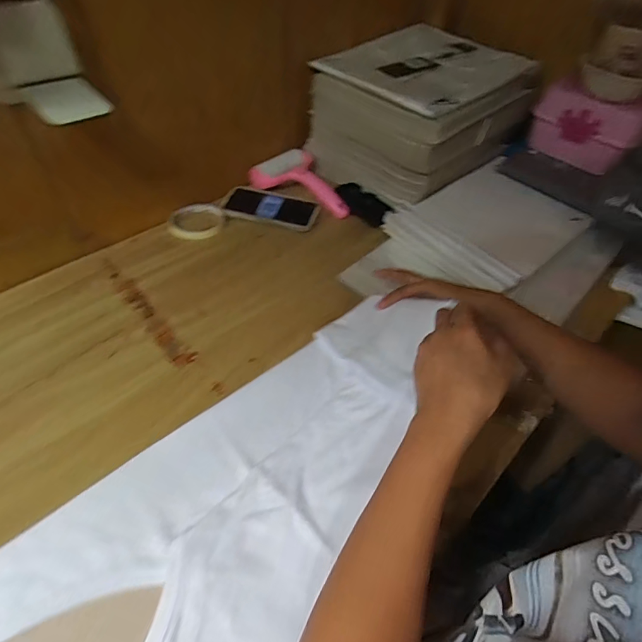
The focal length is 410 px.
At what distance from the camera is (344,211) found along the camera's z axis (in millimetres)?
715

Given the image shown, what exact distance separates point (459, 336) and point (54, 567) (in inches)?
15.49

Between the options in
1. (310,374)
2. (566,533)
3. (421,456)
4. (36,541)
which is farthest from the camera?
(566,533)

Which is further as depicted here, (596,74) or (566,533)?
(566,533)

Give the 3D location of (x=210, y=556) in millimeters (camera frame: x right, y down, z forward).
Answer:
(-97, 207, 359)

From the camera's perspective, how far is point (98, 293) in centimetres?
56.3

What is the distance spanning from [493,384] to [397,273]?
291mm

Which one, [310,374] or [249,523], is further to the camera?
[310,374]

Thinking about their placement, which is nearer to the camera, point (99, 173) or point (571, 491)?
point (99, 173)

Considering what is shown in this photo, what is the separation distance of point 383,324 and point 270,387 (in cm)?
15.9

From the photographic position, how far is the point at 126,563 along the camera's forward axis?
356mm

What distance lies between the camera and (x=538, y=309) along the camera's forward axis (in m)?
0.698

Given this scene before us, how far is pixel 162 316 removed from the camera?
1.815 ft

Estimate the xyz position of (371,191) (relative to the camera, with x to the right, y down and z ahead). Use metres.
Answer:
(0.091, -0.233, 0.733)

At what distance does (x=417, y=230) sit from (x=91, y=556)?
0.569 m

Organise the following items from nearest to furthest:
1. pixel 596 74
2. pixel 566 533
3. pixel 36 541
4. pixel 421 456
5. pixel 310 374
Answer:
pixel 421 456 < pixel 36 541 < pixel 310 374 < pixel 596 74 < pixel 566 533

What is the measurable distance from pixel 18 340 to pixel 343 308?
0.417 metres

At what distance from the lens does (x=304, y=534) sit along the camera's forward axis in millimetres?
376

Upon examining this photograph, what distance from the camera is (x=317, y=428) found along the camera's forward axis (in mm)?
448

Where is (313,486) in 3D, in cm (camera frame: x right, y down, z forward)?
(-0.7, 16.3, 40.1)

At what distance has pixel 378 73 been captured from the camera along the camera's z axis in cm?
69.1

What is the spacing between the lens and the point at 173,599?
33.8 centimetres

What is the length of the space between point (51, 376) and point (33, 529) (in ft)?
0.573
